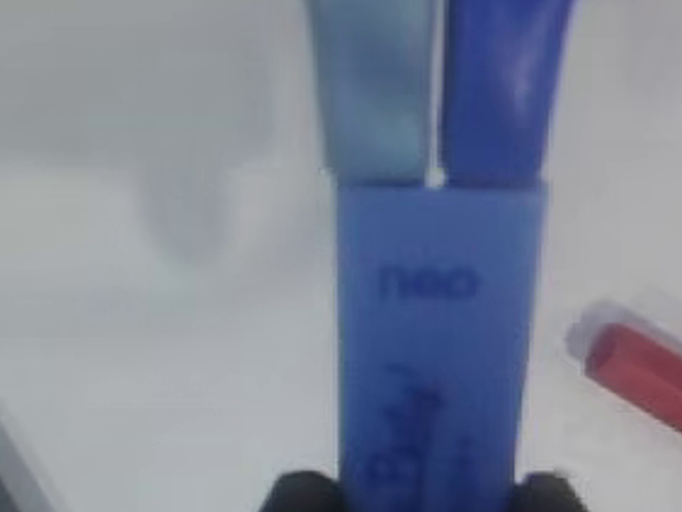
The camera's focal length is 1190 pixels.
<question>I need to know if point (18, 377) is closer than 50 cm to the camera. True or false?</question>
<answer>True.</answer>
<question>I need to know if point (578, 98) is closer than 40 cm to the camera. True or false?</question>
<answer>True.</answer>
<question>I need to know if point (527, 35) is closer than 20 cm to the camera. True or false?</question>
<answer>True.</answer>
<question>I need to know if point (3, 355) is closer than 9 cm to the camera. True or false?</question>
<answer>False.</answer>
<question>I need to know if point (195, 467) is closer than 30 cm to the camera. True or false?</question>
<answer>True.</answer>
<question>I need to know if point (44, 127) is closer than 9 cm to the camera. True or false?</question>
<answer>False.</answer>
